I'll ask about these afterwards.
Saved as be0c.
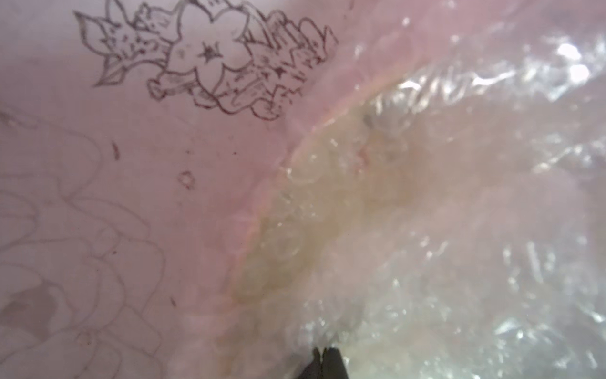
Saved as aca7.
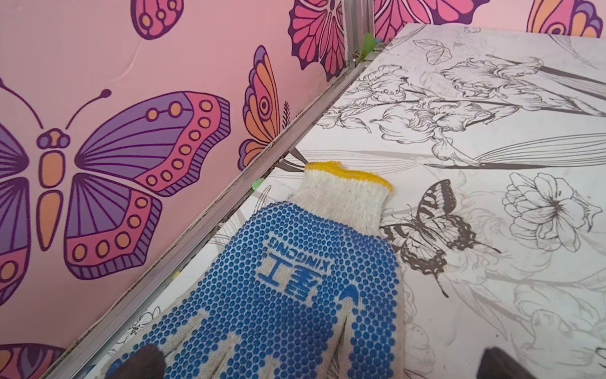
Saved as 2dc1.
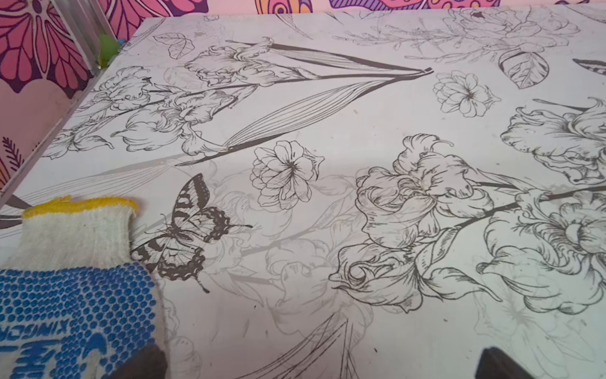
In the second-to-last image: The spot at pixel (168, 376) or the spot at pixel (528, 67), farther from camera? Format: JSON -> {"value": "spot at pixel (528, 67)"}
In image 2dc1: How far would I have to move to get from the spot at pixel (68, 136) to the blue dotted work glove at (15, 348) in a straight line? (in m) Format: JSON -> {"value_m": 0.173}
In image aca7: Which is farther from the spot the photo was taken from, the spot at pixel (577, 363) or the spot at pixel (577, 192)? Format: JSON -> {"value": "spot at pixel (577, 192)"}
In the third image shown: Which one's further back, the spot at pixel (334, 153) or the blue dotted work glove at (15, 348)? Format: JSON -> {"value": "spot at pixel (334, 153)"}
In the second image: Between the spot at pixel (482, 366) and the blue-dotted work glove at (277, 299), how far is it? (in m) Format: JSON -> {"value_m": 0.127}
